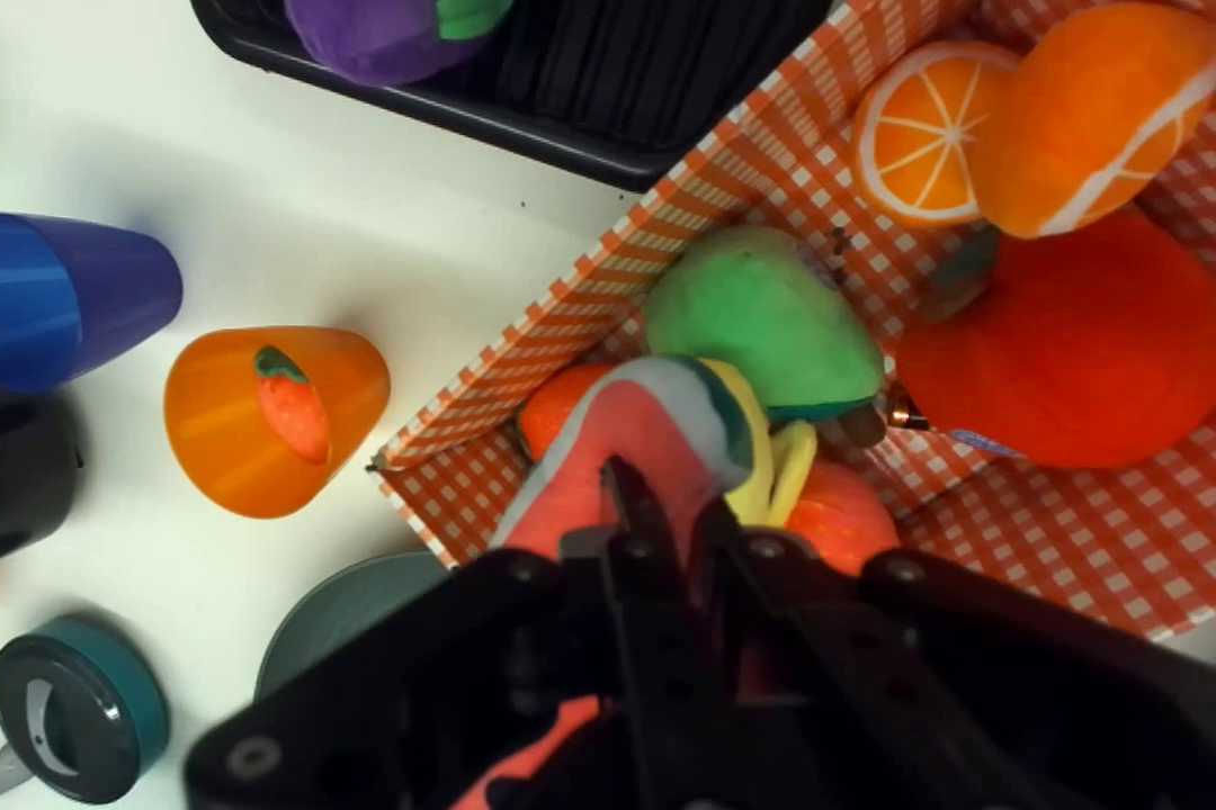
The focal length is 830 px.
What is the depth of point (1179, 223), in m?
0.250
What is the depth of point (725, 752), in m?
0.078
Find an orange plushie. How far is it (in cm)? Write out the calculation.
Pixel: (1098, 110)
Opposite edges: (1028, 56), (1158, 172)
Size in pixels = sqrt((1158 - 1028)**2 + (172 - 56)**2) = 174 px
Real size ~ 4.4 cm
Depth = focal length * real size / size in pixels = 830 * 4.4 / 174 = 21.0 cm
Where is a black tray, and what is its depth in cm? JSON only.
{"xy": [602, 82], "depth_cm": 32.4}
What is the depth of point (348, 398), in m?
0.336
